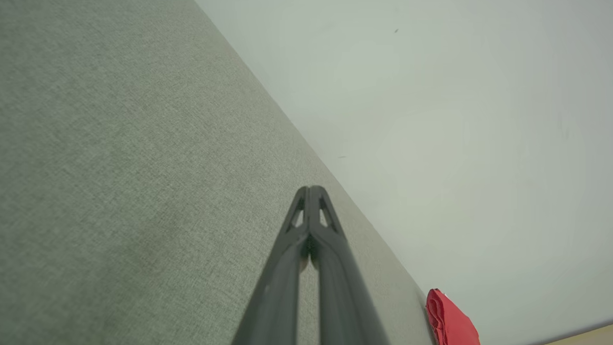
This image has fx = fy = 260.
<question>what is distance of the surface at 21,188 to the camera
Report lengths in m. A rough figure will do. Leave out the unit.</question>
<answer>0.10</answer>
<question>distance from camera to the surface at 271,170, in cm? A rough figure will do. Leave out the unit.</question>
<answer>26</answer>
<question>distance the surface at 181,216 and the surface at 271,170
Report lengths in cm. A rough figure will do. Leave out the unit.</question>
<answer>12</answer>
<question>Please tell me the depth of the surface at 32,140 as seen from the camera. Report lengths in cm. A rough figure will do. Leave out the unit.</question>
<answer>11</answer>
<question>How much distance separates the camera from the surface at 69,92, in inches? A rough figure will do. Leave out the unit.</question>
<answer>5</answer>
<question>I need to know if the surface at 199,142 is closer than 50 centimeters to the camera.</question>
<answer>yes</answer>
